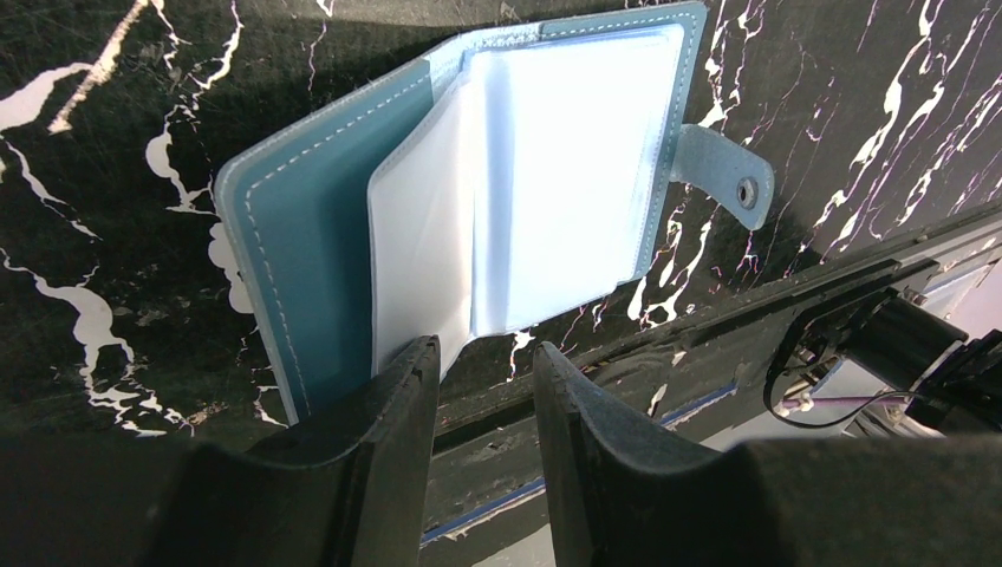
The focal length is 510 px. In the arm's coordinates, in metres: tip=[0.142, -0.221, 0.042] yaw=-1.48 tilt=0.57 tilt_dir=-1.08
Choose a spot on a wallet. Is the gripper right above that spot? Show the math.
Wallet: at (443, 212)
Going straight down, the gripper lands at: (452, 310)
Gap right in the picture ~ -0.001 m
Gap up in the picture ~ 0.036 m
Picture right, in the arm's axes = (cos(yaw), sin(yaw)) = (cos(-1.48), sin(-1.48)) = (0.091, -0.996)
Picture up, in the arm's axes = (-sin(yaw), cos(yaw)) = (0.996, 0.091)
Move = gap right * picture right + gap up * picture up = -0.001 * (0.091, -0.996) + 0.036 * (0.996, 0.091) = (0.036, 0.004) m
Goal = tip + move = (0.142, -0.221) + (0.036, 0.004) = (0.178, -0.217) m
Distance to move = sqrt(0.036**2 + 0.004**2) = 0.036 m
Lined up (within 0.02 m)? 0.036 >= 0.02, so no
